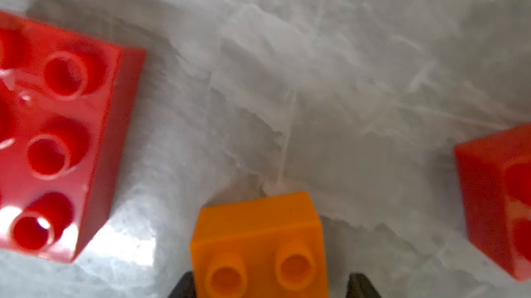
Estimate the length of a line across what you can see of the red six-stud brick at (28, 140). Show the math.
Physical span ~ 4.7 cm
Opposite edges: (4, 249), (55, 27)
Span in the image = sqrt((55 - 4)**2 + (249 - 27)**2) = 228 px
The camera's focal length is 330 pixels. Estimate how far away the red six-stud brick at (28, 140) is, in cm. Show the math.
Depth = focal length * physical span / span in the image = 330 * 4.7 / 228 = 6.8 cm
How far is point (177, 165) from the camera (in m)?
0.092
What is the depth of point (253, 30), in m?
0.091
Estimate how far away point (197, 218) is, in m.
0.095
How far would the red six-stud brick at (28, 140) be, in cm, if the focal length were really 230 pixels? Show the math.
Depth = focal length * physical span / span in the image = 230 * 4.7 / 228 = 4.7 cm
